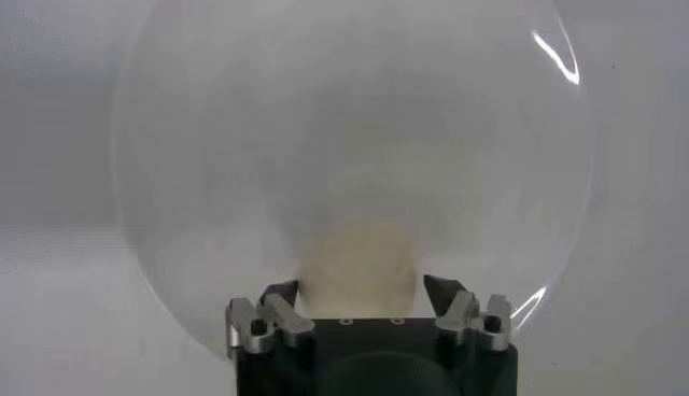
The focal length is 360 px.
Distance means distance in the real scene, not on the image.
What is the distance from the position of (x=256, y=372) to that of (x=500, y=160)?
0.692ft

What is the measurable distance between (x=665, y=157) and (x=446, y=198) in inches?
8.14

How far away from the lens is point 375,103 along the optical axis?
234 mm

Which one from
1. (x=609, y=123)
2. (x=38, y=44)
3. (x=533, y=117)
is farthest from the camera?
(x=609, y=123)

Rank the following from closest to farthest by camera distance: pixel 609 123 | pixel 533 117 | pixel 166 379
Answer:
pixel 166 379, pixel 533 117, pixel 609 123

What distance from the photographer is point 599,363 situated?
306mm

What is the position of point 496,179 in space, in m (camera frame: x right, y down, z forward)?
(0.108, -0.018, 0.256)

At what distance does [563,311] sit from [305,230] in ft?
0.743

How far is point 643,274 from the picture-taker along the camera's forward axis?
1.004 feet

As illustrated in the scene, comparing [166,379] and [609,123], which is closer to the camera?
[166,379]

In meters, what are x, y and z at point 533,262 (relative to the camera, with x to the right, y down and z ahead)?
(0.135, 0.042, 0.256)

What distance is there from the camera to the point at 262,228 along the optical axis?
0.741 ft

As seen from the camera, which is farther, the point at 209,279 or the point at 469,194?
the point at 469,194

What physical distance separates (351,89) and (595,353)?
30.4cm

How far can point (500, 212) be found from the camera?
25.8 centimetres

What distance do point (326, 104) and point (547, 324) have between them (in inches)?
9.77

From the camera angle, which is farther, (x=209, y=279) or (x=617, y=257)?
(x=617, y=257)

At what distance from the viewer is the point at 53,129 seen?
0.201 meters

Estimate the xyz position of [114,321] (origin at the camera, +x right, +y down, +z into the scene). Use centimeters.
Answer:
(-14.3, 7.2, 21.6)

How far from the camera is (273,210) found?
22.7 centimetres

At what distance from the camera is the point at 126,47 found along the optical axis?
20.4 centimetres

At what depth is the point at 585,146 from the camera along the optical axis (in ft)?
0.815

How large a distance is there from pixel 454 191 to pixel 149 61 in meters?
0.206
